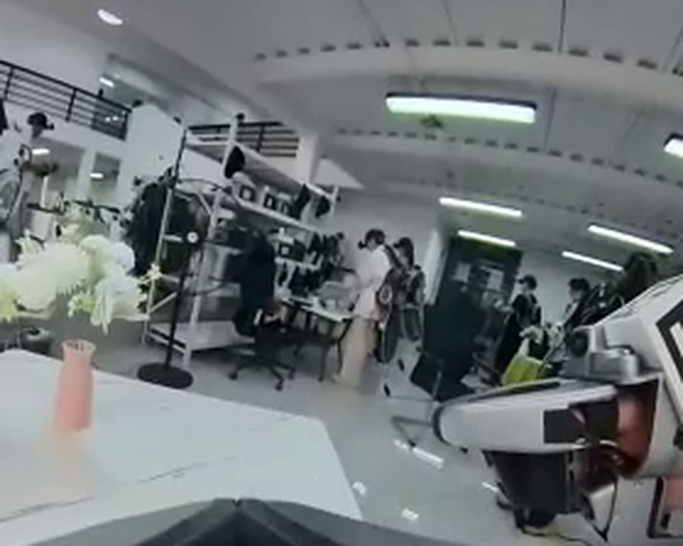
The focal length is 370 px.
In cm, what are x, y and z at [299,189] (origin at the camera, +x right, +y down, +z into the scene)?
(-41.9, -89.3, 395.3)

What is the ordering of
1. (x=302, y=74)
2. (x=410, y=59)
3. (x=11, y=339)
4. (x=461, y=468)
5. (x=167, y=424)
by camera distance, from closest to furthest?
(x=167, y=424)
(x=11, y=339)
(x=461, y=468)
(x=410, y=59)
(x=302, y=74)

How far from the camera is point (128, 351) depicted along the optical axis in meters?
2.628

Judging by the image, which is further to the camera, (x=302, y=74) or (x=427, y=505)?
(x=302, y=74)

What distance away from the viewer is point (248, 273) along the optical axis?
3253 mm

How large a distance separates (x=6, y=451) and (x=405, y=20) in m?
3.215

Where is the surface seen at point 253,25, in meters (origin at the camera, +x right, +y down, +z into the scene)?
(-0.632, -2.143, 2.874)

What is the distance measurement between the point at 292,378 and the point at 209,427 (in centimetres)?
283.2

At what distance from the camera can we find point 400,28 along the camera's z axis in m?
2.673

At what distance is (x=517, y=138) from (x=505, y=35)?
189.5cm

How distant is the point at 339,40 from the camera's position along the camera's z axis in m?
2.988

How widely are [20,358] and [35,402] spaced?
0.204 m

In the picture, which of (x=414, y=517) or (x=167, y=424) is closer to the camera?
(x=167, y=424)

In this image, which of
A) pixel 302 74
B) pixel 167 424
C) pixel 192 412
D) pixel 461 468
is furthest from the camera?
pixel 302 74

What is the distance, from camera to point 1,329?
174.3 cm

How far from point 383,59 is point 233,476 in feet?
10.790

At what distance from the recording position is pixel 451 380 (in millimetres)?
2596

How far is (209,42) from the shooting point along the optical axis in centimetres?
300.9

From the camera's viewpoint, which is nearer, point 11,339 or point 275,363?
point 11,339

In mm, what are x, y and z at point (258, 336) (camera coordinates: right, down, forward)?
(-713, 556, 3153)

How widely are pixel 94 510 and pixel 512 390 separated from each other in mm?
429

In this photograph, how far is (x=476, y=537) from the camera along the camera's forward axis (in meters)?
1.680

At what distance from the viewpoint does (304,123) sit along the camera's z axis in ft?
14.788
